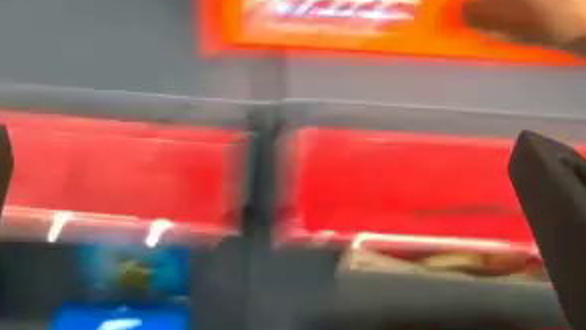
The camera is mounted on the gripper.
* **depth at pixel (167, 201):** 9 inches
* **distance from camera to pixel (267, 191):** 9 inches
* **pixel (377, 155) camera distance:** 9 inches
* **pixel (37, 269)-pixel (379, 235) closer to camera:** pixel (379, 235)
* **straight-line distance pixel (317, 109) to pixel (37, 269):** 18 inches
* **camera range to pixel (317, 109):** 9 inches
